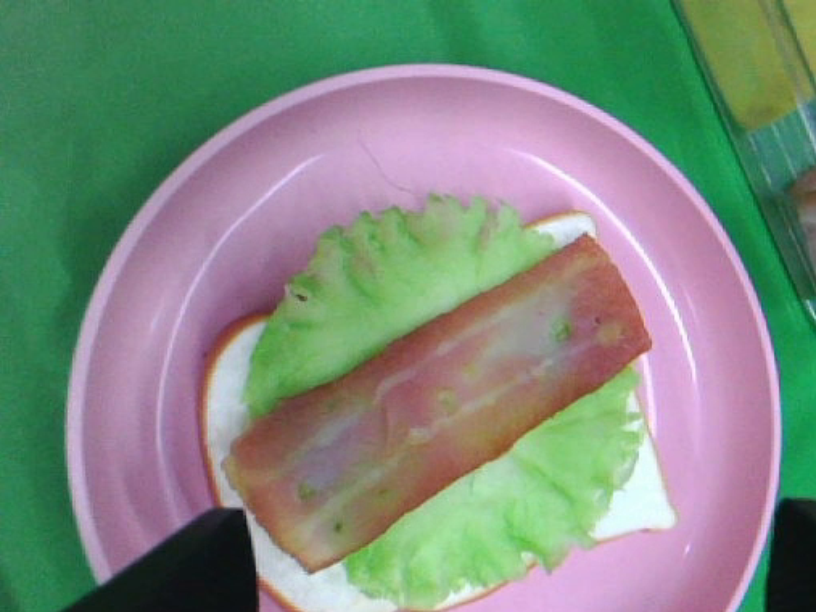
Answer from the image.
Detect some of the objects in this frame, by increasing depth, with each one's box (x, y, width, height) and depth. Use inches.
bacon slice: [225, 235, 425, 337]; 8.4 in
green lettuce leaf: [245, 196, 399, 414]; 8.8 in

